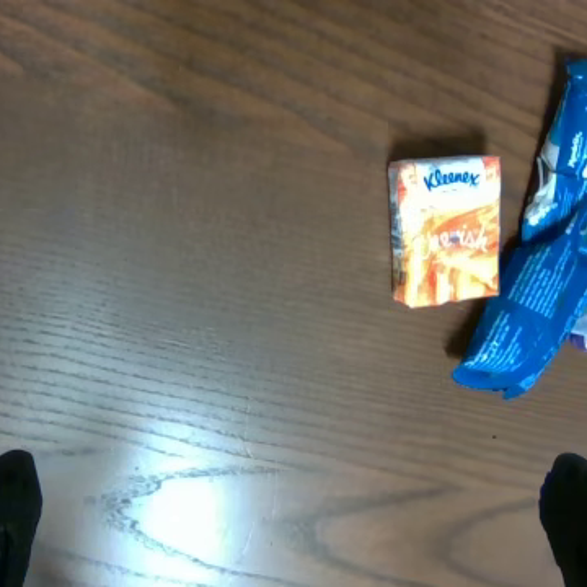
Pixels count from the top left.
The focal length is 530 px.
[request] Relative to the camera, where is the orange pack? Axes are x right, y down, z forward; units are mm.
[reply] 76, -51, 259
